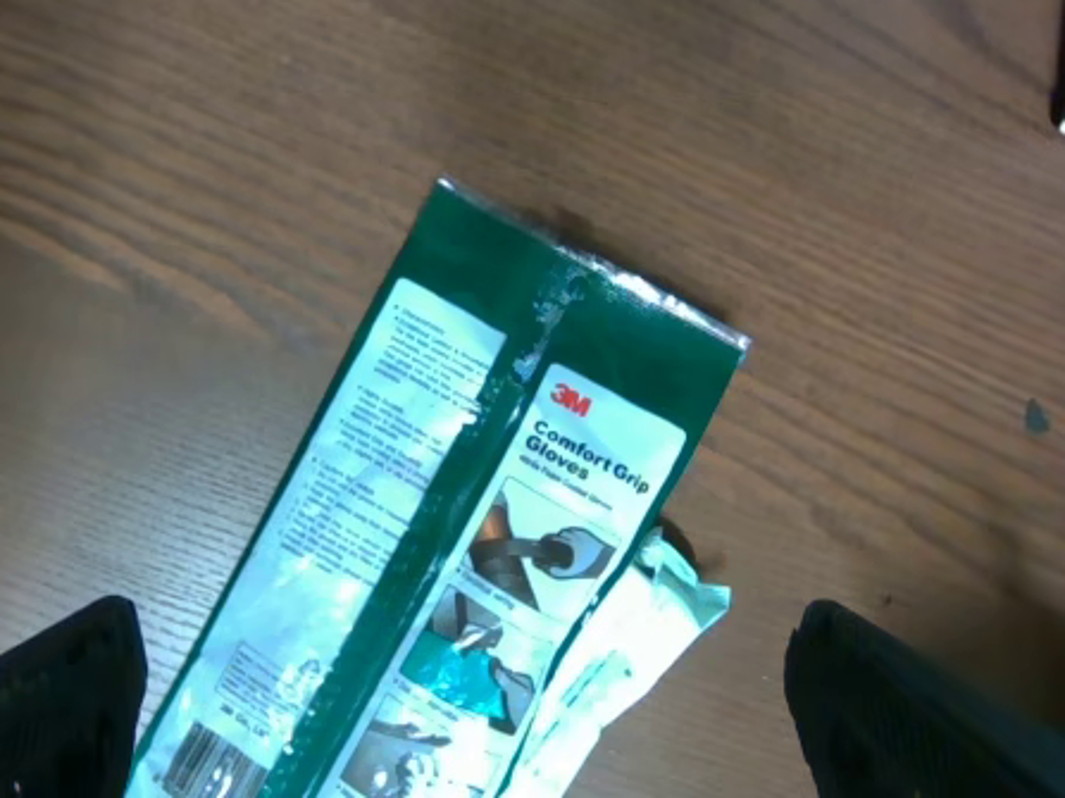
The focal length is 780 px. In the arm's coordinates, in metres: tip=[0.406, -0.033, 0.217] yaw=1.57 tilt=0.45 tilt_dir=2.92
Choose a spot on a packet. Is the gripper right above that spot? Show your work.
Packet: pixel (532, 379)
Going straight down, the gripper lands at: (403, 445)
Offset right in the image ~ 0.049 m
Offset up in the image ~ 0.026 m
Image right, in the arm's axes = (cos(yaw), sin(yaw)) = (cos(1.57), sin(1.57)) = (0.001, 1.000)
Image up, in the arm's axes = (-sin(yaw), cos(yaw)) = (-1.000, 0.001)
Move = offset right * image right + offset up * image up = 0.049 * (0.001, 1.000) + 0.026 * (-1.000, 0.001) = (-0.026, 0.049) m
Target = tip + move = (0.406, -0.033) + (-0.026, 0.049) = (0.380, 0.016) m
Length of the move = sqrt((-0.026)**2 + 0.049**2) = 0.055 m
Lined up (within 0.02 m)? 0.055 >= 0.02, so no
